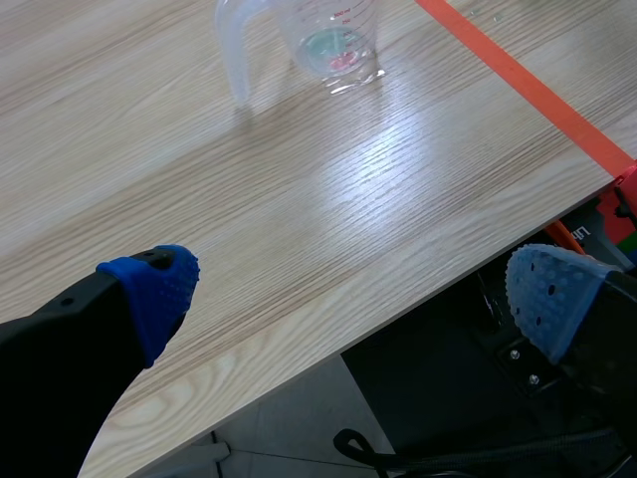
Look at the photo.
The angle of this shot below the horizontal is 65 degrees.
